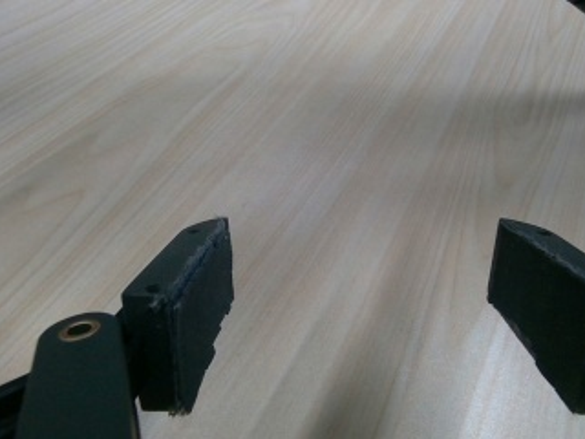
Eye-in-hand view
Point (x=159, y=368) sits 7.1 cm from the camera.
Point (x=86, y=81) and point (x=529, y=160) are 24.2 cm apart.
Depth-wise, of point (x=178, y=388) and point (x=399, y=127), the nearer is point (x=178, y=388).
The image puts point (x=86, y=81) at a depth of 23.0 cm.
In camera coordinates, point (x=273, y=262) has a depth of 16.3 cm.
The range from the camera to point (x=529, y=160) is 19.4 cm.
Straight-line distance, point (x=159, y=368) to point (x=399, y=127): 17.5 cm.
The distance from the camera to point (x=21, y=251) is 16.8 cm.
